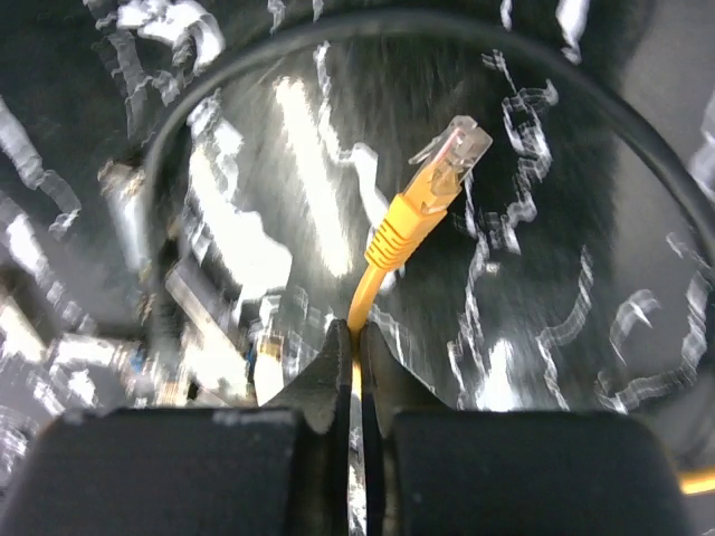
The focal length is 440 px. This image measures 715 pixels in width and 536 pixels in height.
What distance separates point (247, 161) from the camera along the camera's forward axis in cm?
14.7

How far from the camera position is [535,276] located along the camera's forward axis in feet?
0.472

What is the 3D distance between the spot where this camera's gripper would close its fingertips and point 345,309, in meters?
0.027

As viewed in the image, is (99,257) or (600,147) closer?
(600,147)

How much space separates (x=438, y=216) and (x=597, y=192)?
49mm

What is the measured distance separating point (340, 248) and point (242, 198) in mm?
39

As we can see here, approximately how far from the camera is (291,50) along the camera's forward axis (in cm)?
12.3

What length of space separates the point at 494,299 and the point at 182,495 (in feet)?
0.449

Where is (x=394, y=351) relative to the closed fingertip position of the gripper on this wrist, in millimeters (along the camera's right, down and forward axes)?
(15, 13, 32)

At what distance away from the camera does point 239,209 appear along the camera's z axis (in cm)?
16.0

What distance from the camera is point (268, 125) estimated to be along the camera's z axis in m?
0.138

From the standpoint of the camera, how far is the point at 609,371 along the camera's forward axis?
0.519ft

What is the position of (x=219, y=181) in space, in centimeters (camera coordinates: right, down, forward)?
(-5.1, -3.2, 15.5)

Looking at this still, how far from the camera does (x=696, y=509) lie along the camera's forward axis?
0.189 meters

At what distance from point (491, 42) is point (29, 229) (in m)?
0.209

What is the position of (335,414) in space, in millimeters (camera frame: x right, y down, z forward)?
(-4, 24, 73)

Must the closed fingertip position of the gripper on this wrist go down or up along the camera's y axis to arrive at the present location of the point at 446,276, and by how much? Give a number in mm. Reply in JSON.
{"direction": "up", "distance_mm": 18}

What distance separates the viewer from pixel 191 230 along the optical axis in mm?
171

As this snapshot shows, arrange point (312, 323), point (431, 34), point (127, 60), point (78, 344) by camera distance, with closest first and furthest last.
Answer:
point (431, 34) < point (127, 60) < point (312, 323) < point (78, 344)

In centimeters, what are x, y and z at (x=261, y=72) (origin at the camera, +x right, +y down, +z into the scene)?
(-3.0, -5.9, 12.9)

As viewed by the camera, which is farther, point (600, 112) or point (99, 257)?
point (99, 257)

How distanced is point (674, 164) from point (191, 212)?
156mm

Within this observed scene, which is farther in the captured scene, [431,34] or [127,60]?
[127,60]

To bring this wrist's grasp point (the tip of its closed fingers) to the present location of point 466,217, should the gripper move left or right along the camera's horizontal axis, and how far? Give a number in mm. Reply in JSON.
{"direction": "right", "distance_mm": 35}

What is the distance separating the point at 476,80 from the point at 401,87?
20mm

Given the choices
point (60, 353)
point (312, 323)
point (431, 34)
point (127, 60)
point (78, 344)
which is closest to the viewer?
point (431, 34)

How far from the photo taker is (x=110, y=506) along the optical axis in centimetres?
3.0
